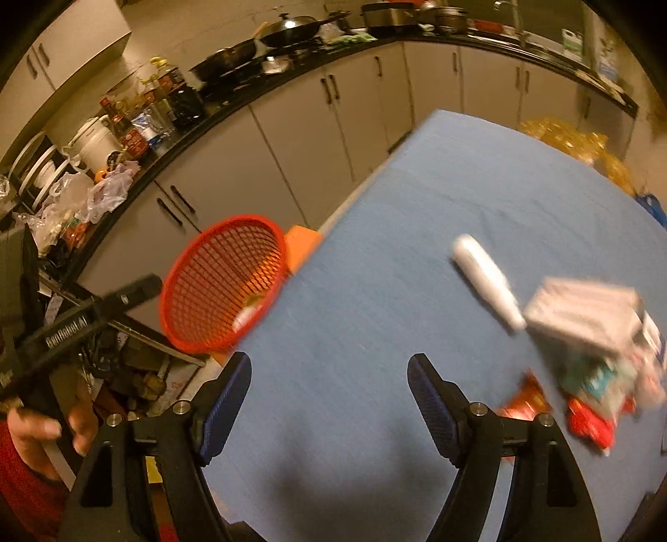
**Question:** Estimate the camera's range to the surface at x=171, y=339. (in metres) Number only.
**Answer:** 0.272

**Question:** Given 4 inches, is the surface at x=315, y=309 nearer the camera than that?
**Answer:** no

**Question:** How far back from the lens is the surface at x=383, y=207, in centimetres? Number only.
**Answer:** 29.7

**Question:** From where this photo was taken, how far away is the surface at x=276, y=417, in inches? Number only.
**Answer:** 8.2

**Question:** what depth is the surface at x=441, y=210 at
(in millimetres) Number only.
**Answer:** 275

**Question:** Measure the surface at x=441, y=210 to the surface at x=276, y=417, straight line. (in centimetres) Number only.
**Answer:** 28.7

